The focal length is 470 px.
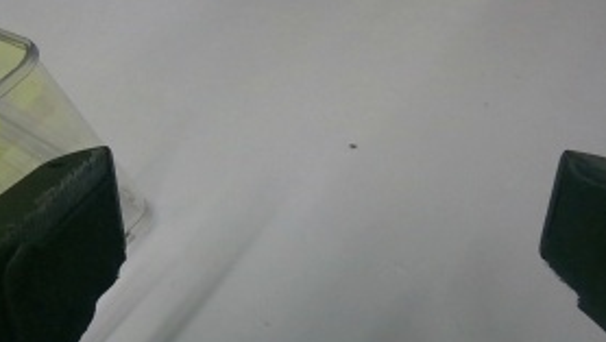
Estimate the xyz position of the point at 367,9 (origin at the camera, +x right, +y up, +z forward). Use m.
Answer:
(0.033, 0.082, 0.245)

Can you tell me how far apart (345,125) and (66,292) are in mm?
138

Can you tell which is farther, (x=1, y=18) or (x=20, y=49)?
(x=1, y=18)

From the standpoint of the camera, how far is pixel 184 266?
16.9 centimetres

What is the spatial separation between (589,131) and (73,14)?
1.008 ft

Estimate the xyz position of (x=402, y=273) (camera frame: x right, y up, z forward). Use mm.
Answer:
(31, -33, 149)

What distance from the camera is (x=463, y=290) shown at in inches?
5.58

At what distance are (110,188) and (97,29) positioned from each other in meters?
0.24

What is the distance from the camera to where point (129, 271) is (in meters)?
0.17

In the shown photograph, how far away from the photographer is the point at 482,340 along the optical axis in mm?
131

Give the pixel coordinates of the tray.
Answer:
(1, 68)

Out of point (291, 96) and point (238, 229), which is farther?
point (291, 96)

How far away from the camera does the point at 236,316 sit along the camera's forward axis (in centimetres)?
15.2

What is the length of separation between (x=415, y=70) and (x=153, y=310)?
14.4 centimetres

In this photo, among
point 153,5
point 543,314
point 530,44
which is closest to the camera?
point 543,314

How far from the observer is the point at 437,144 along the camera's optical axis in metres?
0.18

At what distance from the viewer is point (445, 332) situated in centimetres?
13.5

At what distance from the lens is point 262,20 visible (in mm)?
259
